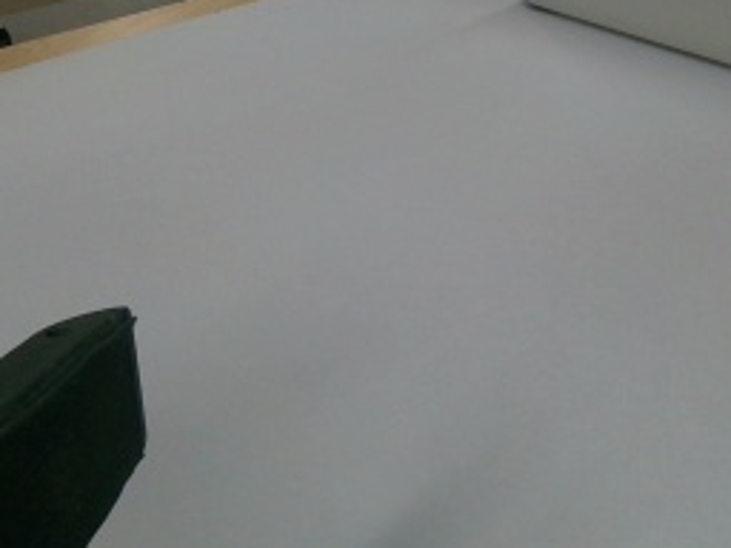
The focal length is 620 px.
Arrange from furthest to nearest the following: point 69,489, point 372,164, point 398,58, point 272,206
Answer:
point 398,58
point 372,164
point 272,206
point 69,489

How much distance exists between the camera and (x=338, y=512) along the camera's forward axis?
0.525ft

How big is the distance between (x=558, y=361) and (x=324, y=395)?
76 millimetres

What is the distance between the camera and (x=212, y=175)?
283 mm

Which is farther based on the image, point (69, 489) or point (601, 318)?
point (601, 318)

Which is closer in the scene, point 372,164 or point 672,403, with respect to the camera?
point 672,403

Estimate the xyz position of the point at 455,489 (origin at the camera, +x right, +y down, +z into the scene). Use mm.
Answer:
(24, 58, 165)

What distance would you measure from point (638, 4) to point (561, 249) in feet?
0.77

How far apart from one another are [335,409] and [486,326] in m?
0.06

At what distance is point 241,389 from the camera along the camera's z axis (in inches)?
7.51

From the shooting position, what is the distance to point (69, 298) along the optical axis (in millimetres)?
222

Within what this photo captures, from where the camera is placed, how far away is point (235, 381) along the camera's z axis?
0.19 meters

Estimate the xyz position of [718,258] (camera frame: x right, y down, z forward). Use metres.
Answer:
(0.137, -0.006, 0.238)

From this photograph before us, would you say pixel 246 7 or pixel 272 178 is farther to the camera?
pixel 246 7

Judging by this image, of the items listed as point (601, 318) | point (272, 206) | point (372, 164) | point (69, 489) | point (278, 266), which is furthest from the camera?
point (372, 164)

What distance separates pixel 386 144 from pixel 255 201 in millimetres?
75

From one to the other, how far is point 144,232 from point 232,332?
7.1 centimetres

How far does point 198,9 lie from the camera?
0.48m

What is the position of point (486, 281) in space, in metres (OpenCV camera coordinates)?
(0.045, 0.003, 0.228)

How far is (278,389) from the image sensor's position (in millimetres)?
191

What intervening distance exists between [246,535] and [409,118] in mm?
229

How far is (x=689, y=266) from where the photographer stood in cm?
23.4

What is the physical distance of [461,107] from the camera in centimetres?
33.4
